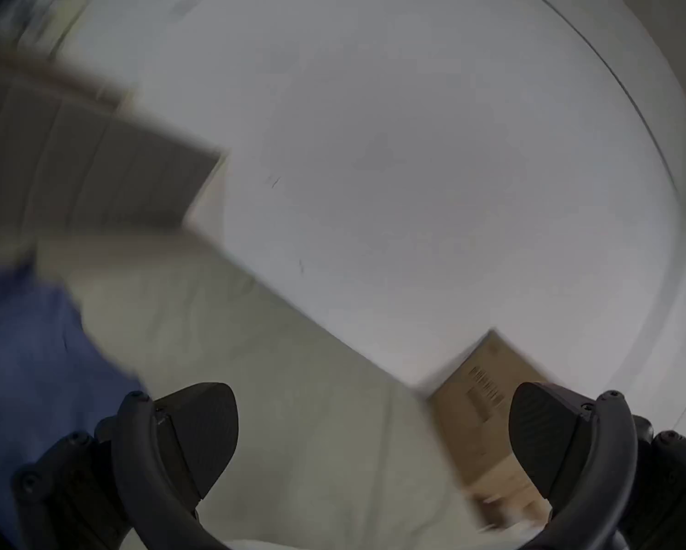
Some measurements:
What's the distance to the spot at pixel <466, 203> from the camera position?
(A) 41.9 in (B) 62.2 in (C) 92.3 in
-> (A)
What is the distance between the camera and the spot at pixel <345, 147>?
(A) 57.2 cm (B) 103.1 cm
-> (B)
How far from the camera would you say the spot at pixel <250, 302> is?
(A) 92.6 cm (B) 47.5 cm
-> (A)
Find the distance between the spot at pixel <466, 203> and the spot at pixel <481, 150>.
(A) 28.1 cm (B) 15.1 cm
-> (A)
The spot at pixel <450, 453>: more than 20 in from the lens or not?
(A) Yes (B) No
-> (A)
